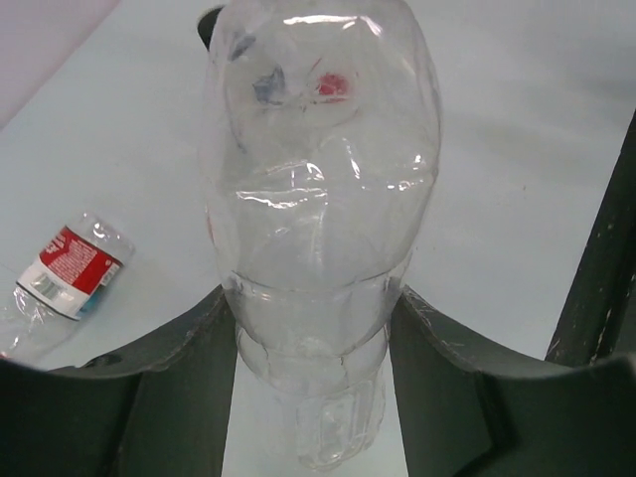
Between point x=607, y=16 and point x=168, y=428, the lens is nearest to point x=168, y=428.
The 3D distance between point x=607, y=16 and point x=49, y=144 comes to 64.5 cm.
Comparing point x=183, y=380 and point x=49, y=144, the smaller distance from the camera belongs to point x=183, y=380.
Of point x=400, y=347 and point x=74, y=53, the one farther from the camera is point x=74, y=53.
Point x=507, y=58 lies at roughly 37.9 cm from the camera.
